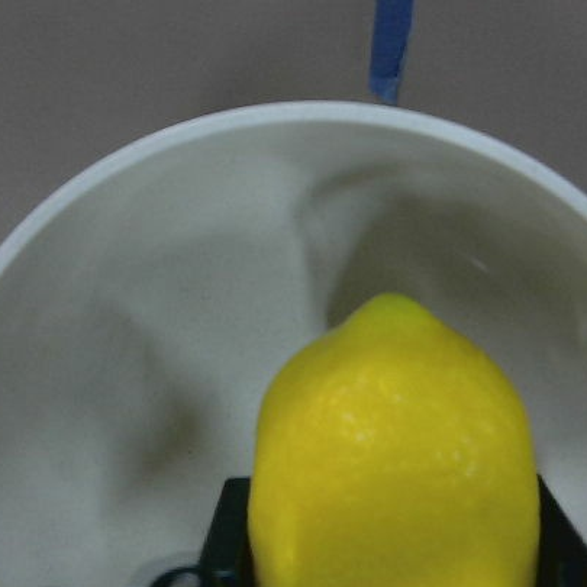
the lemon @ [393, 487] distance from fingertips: 3.9 cm
